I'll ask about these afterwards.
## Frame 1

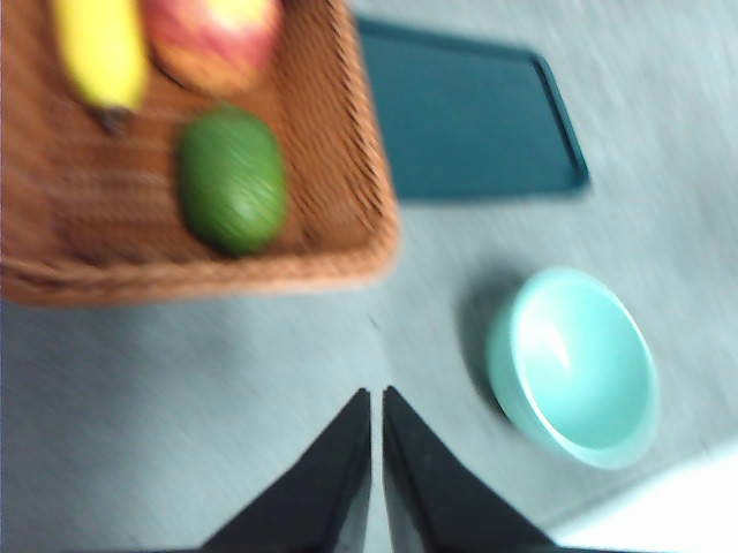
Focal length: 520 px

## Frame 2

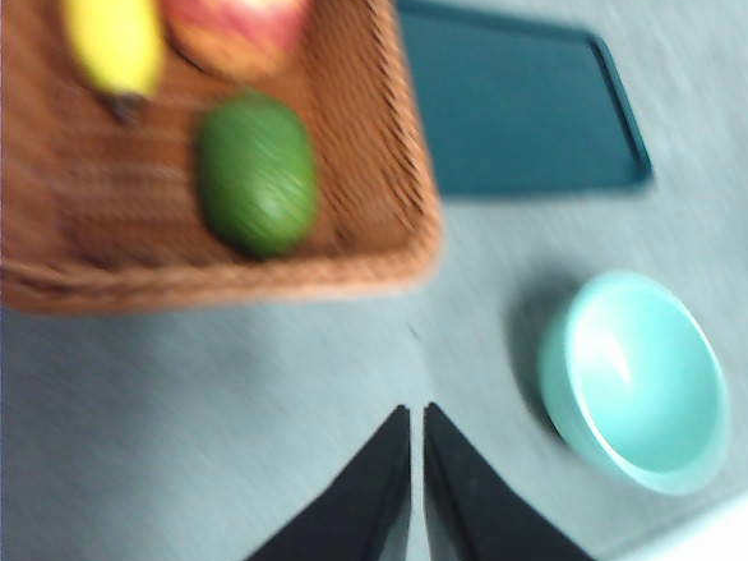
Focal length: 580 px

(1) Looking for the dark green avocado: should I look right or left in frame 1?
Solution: left
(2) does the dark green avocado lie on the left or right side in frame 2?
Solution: left
